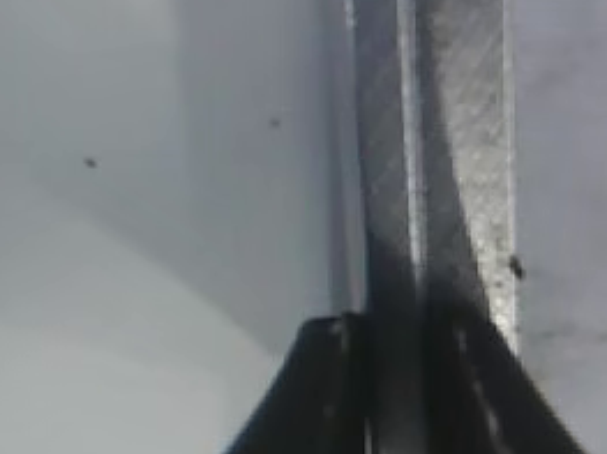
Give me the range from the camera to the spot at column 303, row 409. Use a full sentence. The distance from the camera to the spot at column 303, row 409 is 4 in.
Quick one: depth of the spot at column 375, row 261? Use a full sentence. Seen from the camera, the spot at column 375, row 261 lies at a depth of 5 in.
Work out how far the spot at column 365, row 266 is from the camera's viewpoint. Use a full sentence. Relative to the camera, the spot at column 365, row 266 sits at a depth of 5 in.
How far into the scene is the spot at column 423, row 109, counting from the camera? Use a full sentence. The depth of the spot at column 423, row 109 is 4 in.
